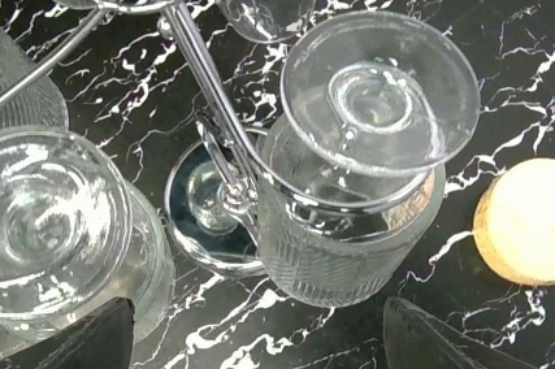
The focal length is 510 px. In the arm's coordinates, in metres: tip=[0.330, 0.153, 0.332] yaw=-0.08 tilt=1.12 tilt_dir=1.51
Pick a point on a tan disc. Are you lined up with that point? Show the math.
Tan disc: at (541, 220)
Spot straight below the gripper: (280, 355)
Offset right in the image ≈ 0.225 m
Offset up in the image ≈ 0.108 m
Image right, in the arm's axes = (cos(yaw), sin(yaw)) = (cos(-0.08), sin(-0.08)) = (0.997, -0.080)
Image up, in the arm's axes = (-sin(yaw), cos(yaw)) = (0.080, 0.997)
Move = offset right × image right + offset up × image up = 0.225 × (0.997, -0.080) + 0.108 × (0.080, 0.997) = (0.233, 0.090) m
Goal = tip + move = (0.330, 0.153) + (0.233, 0.090) = (0.563, 0.243) m
Distance to move = √(0.233² + 0.090²) = 0.250 m
Lined up (within 0.02 m)? 0.250 ≥ 0.02, so no
